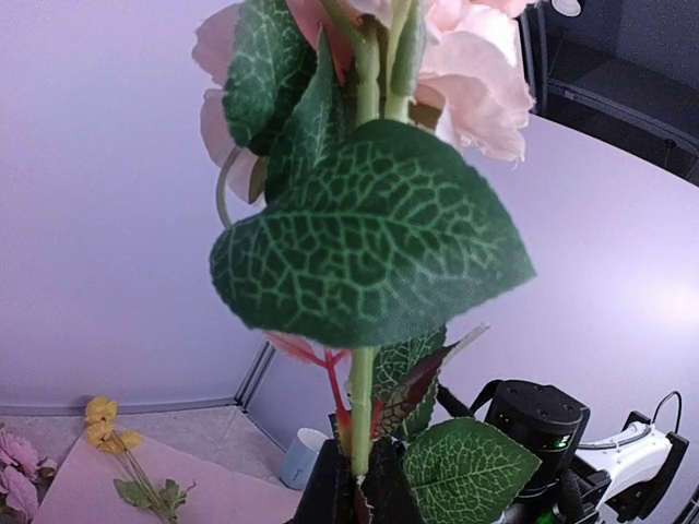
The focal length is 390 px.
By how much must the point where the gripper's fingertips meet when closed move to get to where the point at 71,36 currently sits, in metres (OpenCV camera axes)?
(-0.336, -0.322, 0.226)

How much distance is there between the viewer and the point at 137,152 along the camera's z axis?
474 mm

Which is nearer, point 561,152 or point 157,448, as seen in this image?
point 157,448

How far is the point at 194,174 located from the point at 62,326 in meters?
0.322

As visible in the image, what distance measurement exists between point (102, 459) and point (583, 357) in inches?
33.46

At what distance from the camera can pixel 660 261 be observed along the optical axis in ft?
1.927

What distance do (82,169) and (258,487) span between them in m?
0.600

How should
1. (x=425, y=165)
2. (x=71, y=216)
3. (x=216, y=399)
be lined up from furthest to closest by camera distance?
(x=216, y=399), (x=71, y=216), (x=425, y=165)

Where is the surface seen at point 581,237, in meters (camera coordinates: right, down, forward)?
(0.459, -0.051, 0.673)

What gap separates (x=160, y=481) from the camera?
0.488m

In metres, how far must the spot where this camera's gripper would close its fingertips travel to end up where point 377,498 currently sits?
0.026

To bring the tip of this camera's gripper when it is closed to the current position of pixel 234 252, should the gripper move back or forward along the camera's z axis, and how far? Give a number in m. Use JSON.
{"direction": "back", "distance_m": 0.033}

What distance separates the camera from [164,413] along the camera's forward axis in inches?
26.35

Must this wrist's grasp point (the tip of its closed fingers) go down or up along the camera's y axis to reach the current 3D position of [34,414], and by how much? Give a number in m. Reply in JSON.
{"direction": "down", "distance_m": 0.191}

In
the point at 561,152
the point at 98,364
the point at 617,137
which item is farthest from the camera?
the point at 617,137

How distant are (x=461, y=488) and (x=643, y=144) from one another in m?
3.147

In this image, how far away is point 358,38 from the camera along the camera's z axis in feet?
0.216

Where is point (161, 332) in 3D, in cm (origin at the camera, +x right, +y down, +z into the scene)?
(-34.7, 12.8, 64.4)

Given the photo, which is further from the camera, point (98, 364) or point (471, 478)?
point (98, 364)

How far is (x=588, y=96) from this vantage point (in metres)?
2.327

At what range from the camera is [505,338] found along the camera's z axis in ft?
2.314

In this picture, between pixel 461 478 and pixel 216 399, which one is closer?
pixel 461 478

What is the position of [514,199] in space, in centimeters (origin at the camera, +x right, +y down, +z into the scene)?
(34.4, -13.3, 75.1)

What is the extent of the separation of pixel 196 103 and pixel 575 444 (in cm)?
60.3

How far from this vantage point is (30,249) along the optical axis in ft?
1.279

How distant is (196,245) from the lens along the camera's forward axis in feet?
2.079

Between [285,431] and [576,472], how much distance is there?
2.462ft
